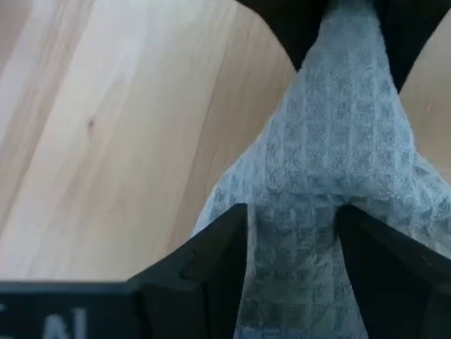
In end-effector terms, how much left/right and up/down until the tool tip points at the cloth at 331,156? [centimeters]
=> Shift 1 cm right and 2 cm up.
